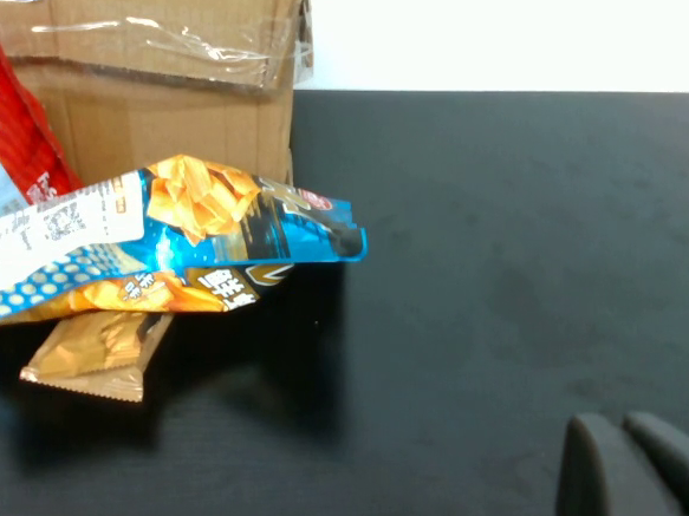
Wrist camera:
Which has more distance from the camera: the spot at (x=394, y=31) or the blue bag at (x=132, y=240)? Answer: The spot at (x=394, y=31), I'd say.
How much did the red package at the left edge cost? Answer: Can't tell from the photo.
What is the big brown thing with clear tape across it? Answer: A cardboard box.
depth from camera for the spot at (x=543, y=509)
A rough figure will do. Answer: Close to 342 millimeters.
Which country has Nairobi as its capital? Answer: Kenya.
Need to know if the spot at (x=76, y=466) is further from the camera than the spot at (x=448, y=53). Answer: nope
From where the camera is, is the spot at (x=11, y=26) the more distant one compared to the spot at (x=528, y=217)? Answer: nope
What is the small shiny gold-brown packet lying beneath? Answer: It is lying partly under the blue and orange snack bag.
